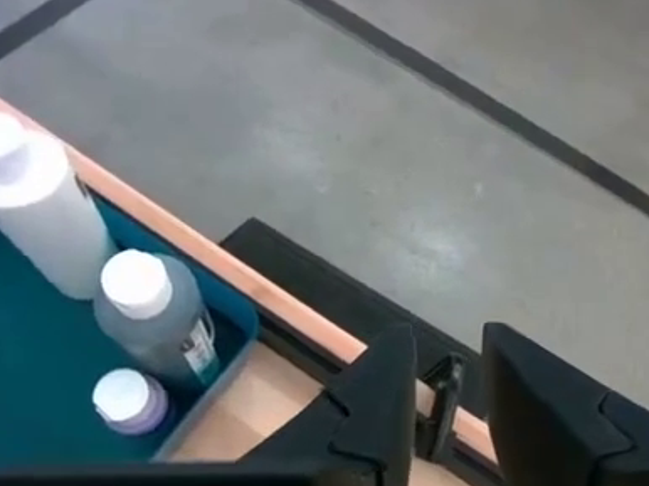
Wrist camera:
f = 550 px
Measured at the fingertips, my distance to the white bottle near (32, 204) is 10.8 in.
